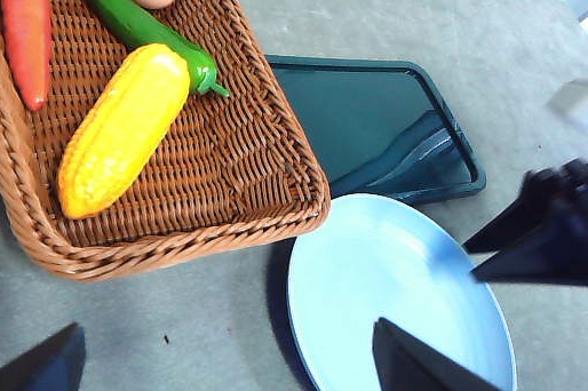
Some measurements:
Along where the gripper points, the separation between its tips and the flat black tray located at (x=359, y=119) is 39 cm.
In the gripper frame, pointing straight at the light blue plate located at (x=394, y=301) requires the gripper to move down.
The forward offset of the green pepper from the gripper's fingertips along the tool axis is 30 cm.
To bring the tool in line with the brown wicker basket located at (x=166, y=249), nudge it left.
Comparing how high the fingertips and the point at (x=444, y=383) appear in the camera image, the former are higher.
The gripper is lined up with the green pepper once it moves 7 cm to the left and 7 cm up.
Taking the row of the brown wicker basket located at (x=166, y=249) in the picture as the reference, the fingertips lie below it.
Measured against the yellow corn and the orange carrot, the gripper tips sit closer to the yellow corn.
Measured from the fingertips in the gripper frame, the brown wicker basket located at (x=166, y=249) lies 3 cm to the left, 4 cm down and 14 cm forward.
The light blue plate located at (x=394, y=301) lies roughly 32 cm from the fingertips.
